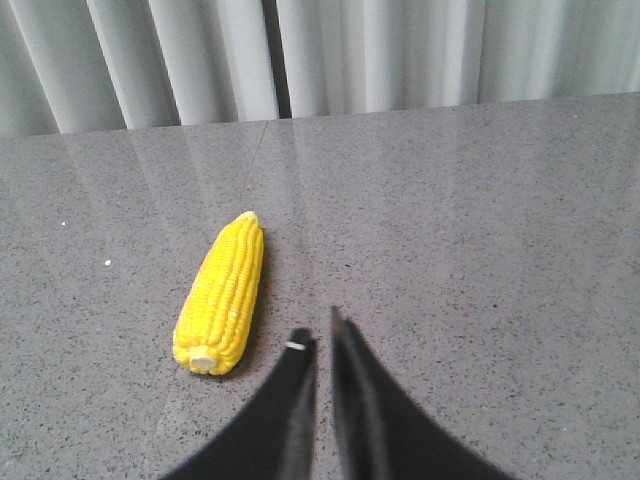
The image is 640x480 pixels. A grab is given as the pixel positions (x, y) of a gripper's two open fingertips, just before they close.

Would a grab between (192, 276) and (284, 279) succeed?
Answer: Yes

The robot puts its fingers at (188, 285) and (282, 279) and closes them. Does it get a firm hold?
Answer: Yes

